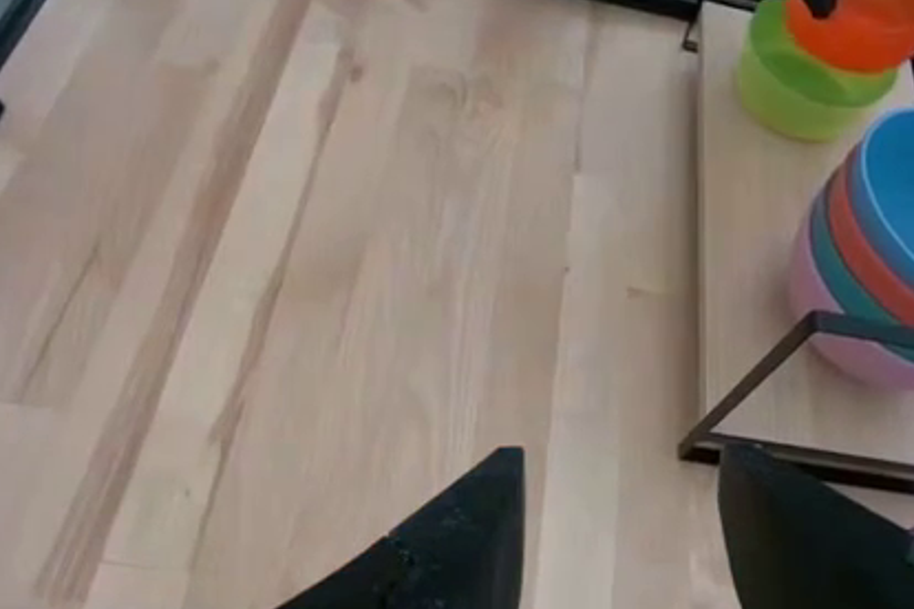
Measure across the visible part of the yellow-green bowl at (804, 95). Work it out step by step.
Real span ≈ 10.0 cm
Edges: (747, 41), (858, 117)
Span in pixels = √((858 - 747)² + (117 - 41)²) = 135 px
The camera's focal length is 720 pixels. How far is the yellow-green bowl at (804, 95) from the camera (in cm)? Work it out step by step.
Distance = focal length × real span / span in pixels = 720 × 10.0 / 135 = 53.3 cm
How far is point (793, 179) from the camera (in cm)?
53.9
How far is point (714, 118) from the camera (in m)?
0.556
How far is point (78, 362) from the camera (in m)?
0.418
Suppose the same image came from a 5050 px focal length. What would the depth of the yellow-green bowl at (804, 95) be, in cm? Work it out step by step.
Distance = focal length × real span / span in pixels = 5050 × 10.0 / 135 = 374.1 cm
